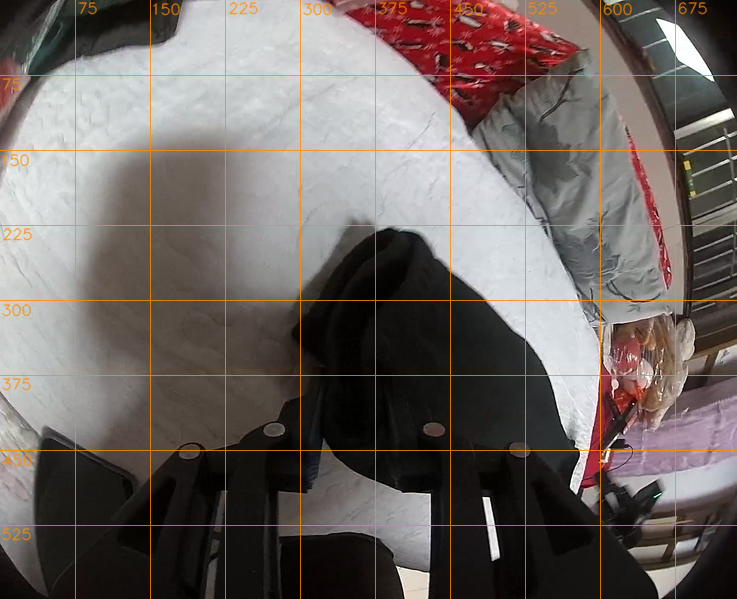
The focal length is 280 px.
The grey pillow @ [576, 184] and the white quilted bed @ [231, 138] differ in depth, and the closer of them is the white quilted bed.
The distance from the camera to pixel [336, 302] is 14.1 centimeters.
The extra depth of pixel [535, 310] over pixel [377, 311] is 17.4 centimeters.
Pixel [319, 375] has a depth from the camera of 11.1 centimeters.
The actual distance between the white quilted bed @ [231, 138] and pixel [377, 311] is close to 13.8 centimeters.
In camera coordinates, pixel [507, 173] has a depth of 37.9 centimeters.
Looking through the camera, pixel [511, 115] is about 32.5 centimeters away.
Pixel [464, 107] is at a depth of 39.8 centimeters.
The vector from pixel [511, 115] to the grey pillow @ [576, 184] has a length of 15.6 centimeters.
